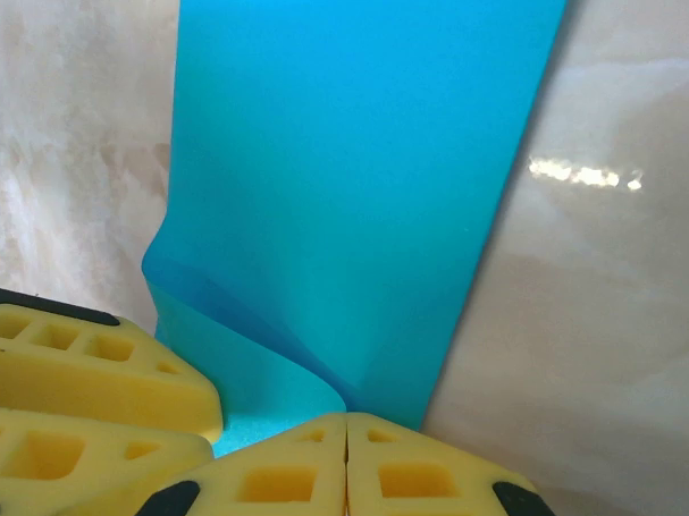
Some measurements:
Comparing pixel x=157, y=163 with pixel x=431, y=70, the object at greater depth is pixel x=157, y=163.
Along the camera's viewing axis, the paper near x=359, y=159 is 8.4 cm out.
In this image, the depth of pixel x=303, y=167 is roughly 9.3 cm.
Seen from the camera, pixel x=41, y=166 lies further off than pixel x=381, y=235 by about 10.6 cm.
Pixel x=67, y=78 has a depth from the camera of 16.0 cm.
Pixel x=260, y=235 sits 10.4 cm from the camera.
